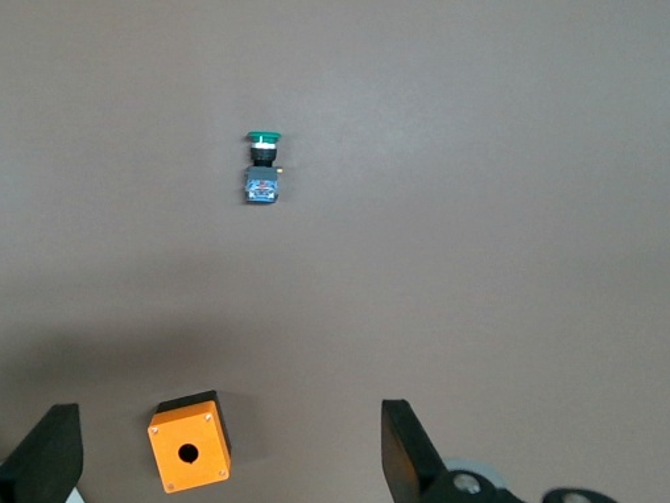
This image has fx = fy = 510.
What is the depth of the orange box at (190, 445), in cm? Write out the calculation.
Real size ≈ 9.5 cm
Endpoints: (179, 399), (200, 485)
Size in the image = sqrt((200 - 179)^2 + (485 - 399)^2) = 89 px
Depth = focal length * real size / size in the image = 510 * 9.5 / 89 = 54.4 cm
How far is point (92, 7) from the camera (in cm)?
56.8
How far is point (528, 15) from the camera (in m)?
0.574
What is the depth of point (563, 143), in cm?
58.8
